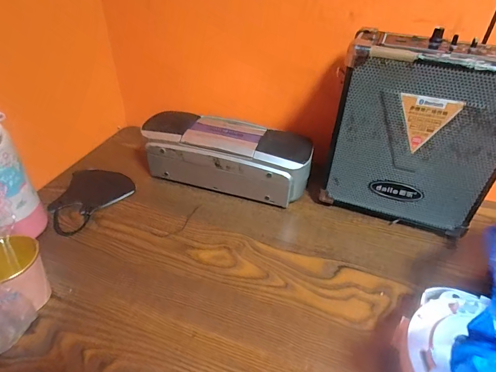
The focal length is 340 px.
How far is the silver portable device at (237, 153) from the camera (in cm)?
56.8
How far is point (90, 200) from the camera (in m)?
0.518
